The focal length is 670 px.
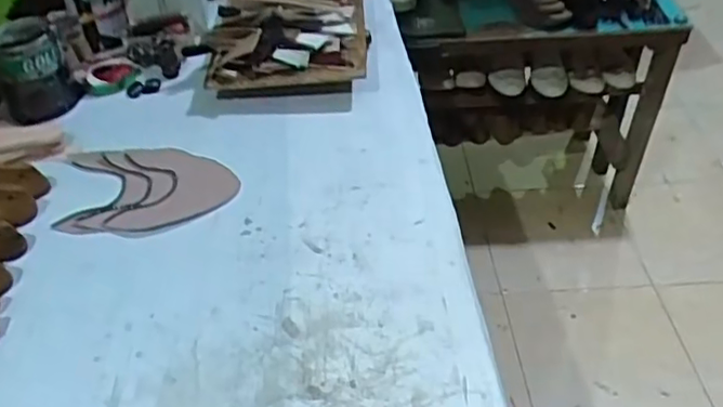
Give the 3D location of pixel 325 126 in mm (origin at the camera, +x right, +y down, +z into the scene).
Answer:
(-58, -123, 1056)

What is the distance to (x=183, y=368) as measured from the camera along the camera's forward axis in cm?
72.5

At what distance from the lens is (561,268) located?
6.036ft

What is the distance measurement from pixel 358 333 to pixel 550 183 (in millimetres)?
1730

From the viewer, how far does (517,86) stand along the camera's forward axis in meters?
1.797

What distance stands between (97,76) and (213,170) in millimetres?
370

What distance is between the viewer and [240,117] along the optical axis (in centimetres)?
106.3

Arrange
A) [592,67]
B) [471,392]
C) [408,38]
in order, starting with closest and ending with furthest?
[471,392], [408,38], [592,67]

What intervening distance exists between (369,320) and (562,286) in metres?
1.155

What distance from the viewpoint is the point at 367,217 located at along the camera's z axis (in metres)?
0.895

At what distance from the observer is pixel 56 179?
0.960 meters

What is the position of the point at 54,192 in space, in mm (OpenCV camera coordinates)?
(-433, -16, 940)

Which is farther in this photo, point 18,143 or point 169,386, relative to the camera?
point 18,143

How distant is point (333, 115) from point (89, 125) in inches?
15.94

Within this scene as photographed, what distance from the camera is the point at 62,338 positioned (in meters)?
0.757

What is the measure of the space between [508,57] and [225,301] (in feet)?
3.873

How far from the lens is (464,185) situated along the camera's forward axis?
212.2cm

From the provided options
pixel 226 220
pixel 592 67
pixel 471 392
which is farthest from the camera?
pixel 592 67

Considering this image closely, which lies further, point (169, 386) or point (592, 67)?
point (592, 67)

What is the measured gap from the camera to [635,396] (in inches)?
59.60

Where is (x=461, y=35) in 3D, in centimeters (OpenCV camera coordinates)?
(24.2, -40.6, 160.6)

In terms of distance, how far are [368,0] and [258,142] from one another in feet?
1.815

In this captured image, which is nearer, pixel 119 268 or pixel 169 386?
pixel 169 386
